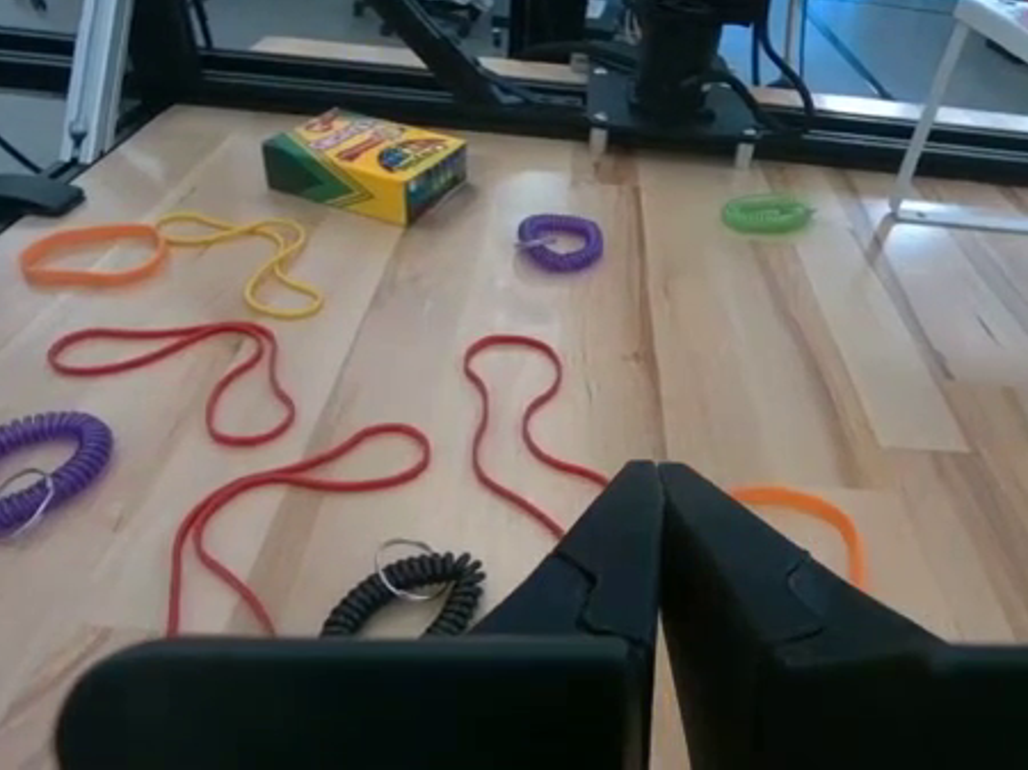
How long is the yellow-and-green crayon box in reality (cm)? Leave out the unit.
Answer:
10.9
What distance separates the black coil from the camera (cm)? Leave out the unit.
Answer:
23.2
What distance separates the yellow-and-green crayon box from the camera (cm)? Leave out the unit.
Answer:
41.8
